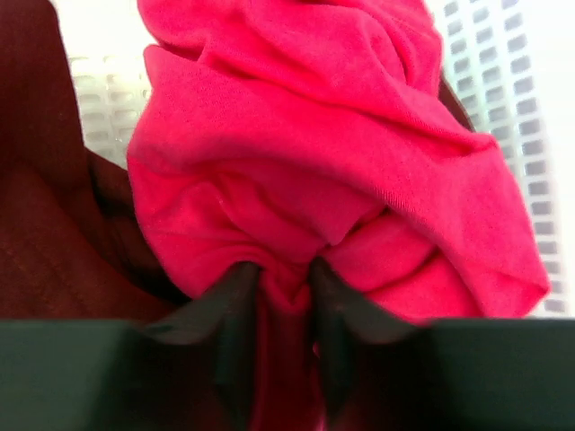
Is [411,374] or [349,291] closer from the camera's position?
[411,374]

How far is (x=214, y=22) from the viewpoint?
0.112 metres

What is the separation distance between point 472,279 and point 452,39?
0.142 meters

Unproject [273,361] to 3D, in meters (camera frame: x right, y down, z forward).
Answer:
(-0.004, 0.050, 0.120)

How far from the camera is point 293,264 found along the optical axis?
0.126 metres

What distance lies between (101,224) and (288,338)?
0.081m

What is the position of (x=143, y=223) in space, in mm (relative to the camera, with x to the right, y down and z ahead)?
(-50, 3, 126)

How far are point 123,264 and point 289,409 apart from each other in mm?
82

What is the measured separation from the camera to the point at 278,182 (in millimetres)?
117

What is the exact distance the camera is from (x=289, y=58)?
10.6cm

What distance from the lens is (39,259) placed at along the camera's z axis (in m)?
0.106

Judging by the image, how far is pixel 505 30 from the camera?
0.174 meters

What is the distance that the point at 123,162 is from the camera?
6.76 inches

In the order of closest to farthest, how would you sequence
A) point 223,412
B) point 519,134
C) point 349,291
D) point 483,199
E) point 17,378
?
point 17,378, point 223,412, point 349,291, point 483,199, point 519,134

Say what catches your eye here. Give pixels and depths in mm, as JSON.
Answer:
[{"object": "white lattice basket", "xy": [503, 90], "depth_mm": 181}, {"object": "dark maroon t-shirt", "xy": [44, 224], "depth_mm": 110}, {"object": "bright crimson t-shirt", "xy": [314, 135], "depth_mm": 107}]

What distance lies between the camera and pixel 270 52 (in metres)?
0.108

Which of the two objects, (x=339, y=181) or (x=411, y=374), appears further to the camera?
(x=339, y=181)

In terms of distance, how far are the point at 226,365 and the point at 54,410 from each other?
0.155ft
